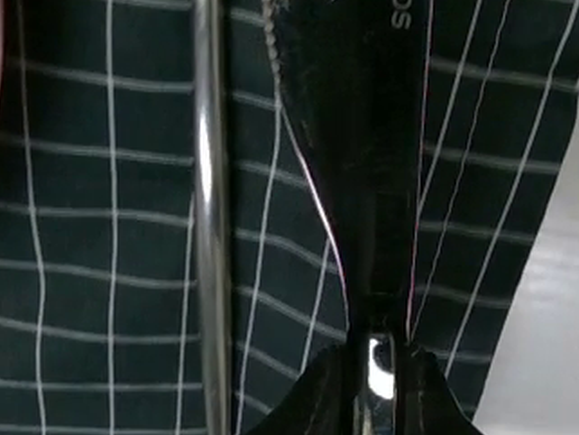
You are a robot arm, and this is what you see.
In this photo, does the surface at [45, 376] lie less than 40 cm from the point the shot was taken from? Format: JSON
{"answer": true}
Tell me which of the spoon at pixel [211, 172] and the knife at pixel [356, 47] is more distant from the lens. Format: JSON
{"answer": "spoon"}
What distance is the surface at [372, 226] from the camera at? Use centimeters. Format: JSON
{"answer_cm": 12.7}
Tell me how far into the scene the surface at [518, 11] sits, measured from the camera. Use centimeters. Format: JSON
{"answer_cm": 13.1}
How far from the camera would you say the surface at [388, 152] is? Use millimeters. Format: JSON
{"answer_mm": 120}
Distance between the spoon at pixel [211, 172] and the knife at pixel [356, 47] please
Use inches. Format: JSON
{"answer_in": 2.2}
